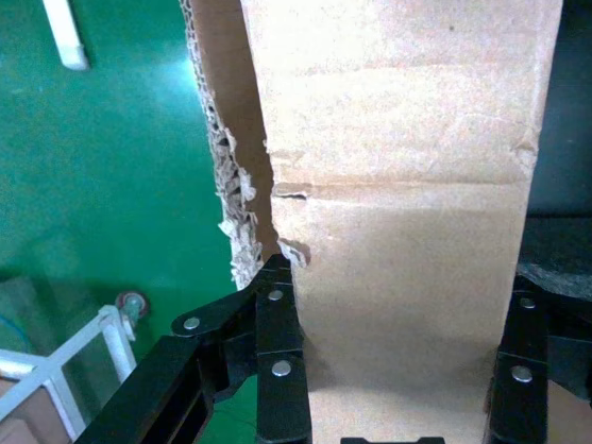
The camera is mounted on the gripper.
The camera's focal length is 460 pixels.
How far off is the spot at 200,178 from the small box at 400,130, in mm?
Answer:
1295 mm
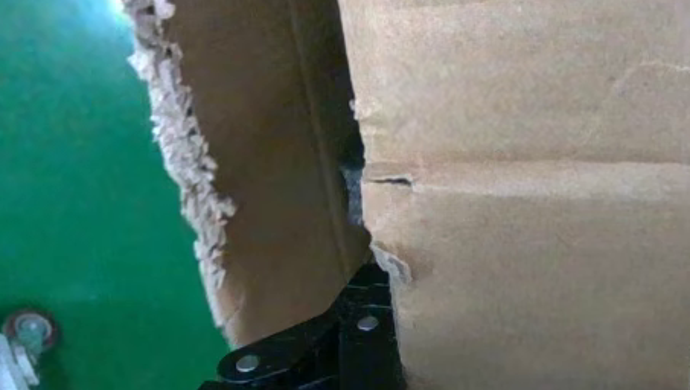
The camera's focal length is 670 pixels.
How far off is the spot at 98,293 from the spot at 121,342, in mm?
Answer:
142 mm
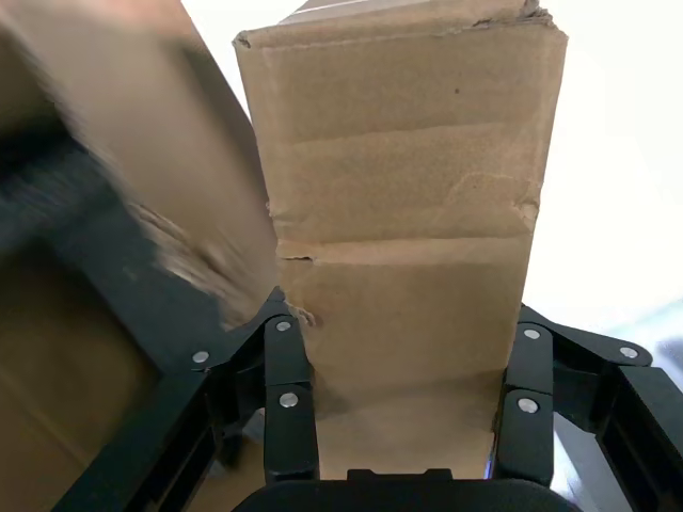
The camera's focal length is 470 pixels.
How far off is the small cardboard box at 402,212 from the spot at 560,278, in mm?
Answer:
463 mm
